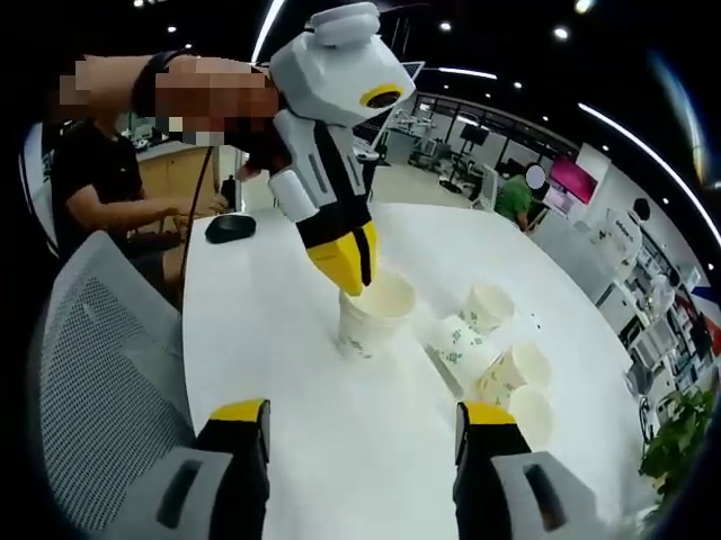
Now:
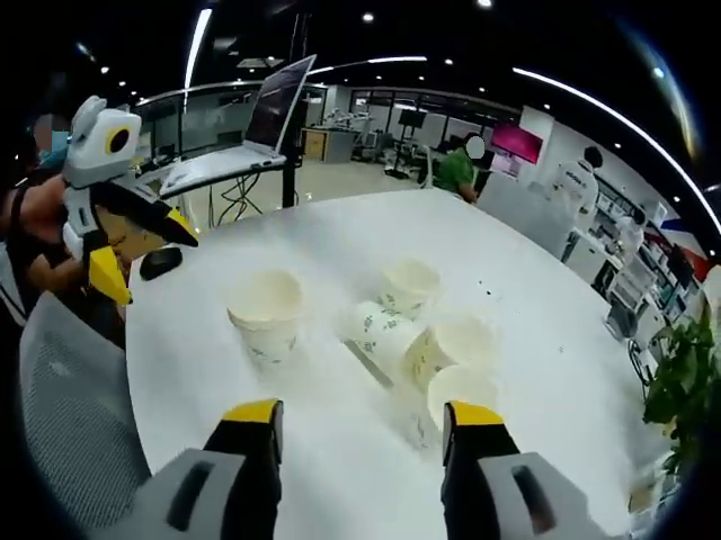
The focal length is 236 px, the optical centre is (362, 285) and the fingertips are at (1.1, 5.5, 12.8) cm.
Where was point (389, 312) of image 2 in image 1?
[474, 329]
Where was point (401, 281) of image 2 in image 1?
[487, 304]
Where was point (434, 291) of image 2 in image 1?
[507, 318]
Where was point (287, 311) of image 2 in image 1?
[401, 311]
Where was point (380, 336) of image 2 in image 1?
[466, 350]
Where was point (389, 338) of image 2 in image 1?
[474, 353]
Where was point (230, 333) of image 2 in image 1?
[316, 317]
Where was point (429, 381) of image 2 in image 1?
[508, 397]
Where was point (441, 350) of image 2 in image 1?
[517, 371]
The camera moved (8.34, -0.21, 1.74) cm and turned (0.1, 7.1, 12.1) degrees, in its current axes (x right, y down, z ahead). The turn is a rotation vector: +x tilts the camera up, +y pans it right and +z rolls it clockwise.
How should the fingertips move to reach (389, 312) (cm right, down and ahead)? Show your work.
Match in image 1: (474, 329)
Lens distortion: too large to triangulate
Depth by eye ≈ 26.7 cm
Right of the camera = (x - centre x) × depth / focal length = (389 - 362) × 26.7 / 236 = 3.1 cm
Down from the camera = (y - centre y) × depth / focal length = (312 - 285) × 26.7 / 236 = 3.1 cm
From the fingertips = (right, down, depth) - fingertips = (3.1, 3.1, 26.7) - (1.1, 5.5, 12.8) = (2.0, -2.4, 13.9) cm
If I closed now, would that point be between the fingertips? no
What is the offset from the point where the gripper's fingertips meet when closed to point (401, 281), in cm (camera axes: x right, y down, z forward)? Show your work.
Match in image 1: (487, 304)
Lens distortion: too large to triangulate
Depth by eye ≈ 28.0 cm
Right of the camera = (x - centre x) × depth / focal length = (401 - 362) × 28.0 / 236 = 4.6 cm
Down from the camera = (y - centre y) × depth / focal length = (281 - 285) × 28.0 / 236 = -0.5 cm
From the fingertips = (right, down, depth) - fingertips = (4.6, -0.5, 28.0) - (1.1, 5.5, 12.8) = (3.5, -6.0, 15.2) cm
If I closed now, would that point be between the fingertips? no
